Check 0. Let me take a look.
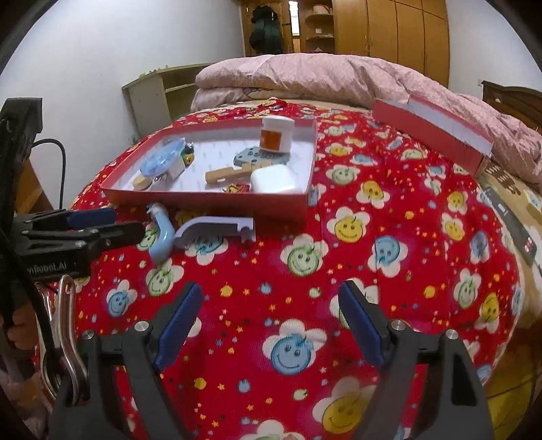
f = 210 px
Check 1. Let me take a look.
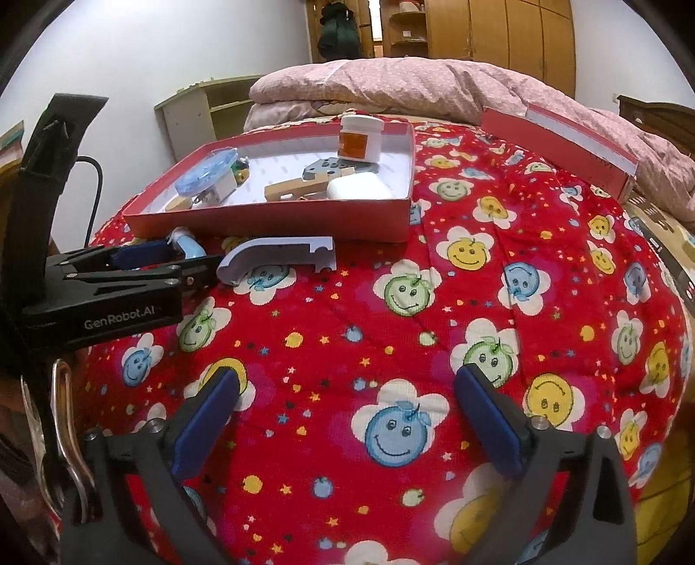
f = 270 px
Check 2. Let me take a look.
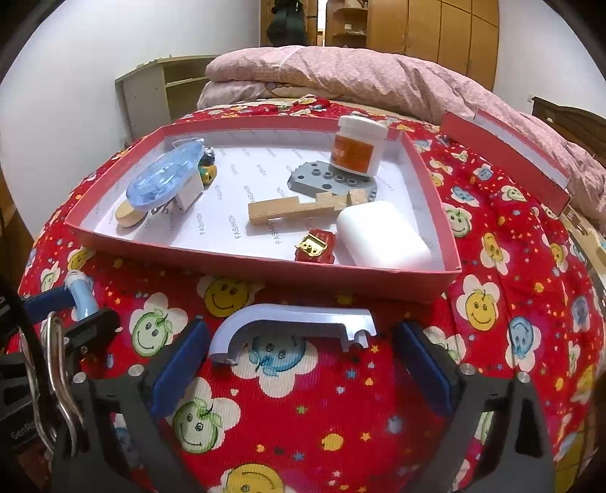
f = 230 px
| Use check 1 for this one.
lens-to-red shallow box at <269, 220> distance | 166 millimeters. |
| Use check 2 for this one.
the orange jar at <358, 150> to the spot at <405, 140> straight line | 72 millimeters. |
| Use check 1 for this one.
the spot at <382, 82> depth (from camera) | 591 millimeters. |
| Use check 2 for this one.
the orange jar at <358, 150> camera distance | 157 millimeters. |
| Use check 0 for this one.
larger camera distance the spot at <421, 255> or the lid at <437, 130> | The lid at <437, 130>. |
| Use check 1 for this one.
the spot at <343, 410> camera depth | 108 millimeters. |
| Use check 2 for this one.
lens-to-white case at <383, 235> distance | 118 millimeters. |
